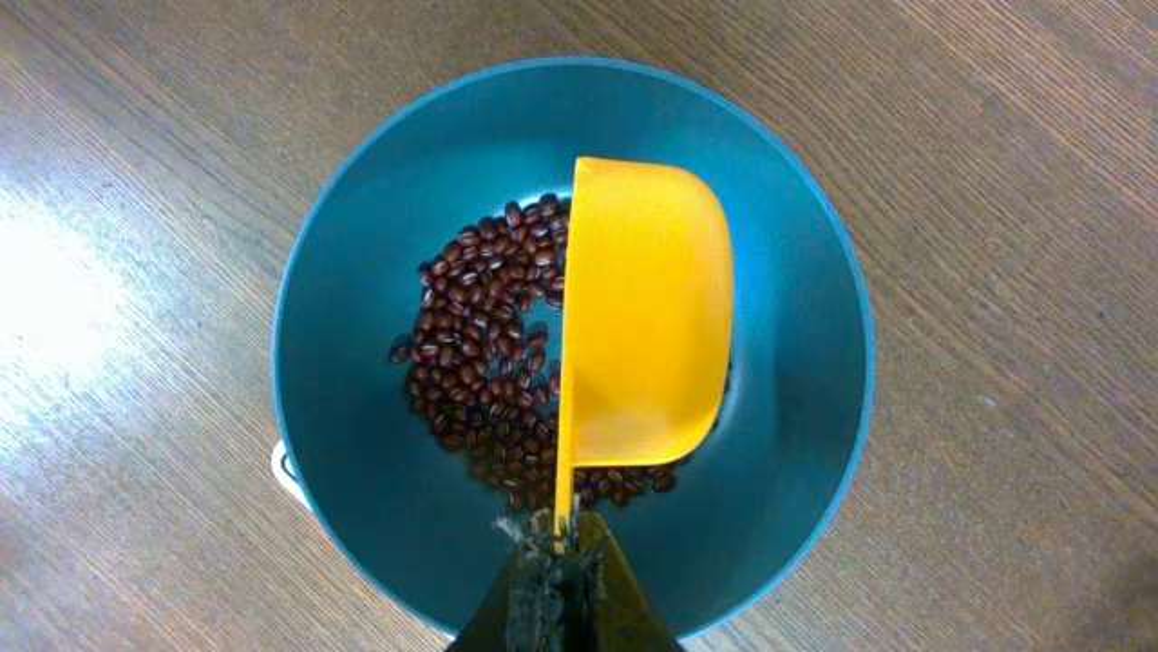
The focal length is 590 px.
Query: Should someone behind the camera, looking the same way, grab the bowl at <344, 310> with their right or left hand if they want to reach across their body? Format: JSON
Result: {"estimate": "right"}
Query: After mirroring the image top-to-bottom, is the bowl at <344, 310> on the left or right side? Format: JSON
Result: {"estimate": "left"}
